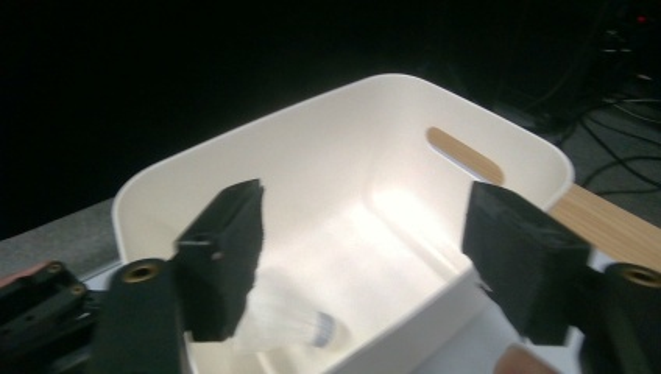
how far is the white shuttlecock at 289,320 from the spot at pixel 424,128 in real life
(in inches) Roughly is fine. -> around 8in
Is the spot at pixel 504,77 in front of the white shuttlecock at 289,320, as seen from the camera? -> no
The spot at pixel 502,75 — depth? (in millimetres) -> around 1263mm
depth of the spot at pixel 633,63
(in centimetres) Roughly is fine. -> around 149cm
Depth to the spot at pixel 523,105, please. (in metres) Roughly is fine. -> around 1.36m
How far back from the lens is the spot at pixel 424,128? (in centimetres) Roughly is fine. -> around 31cm
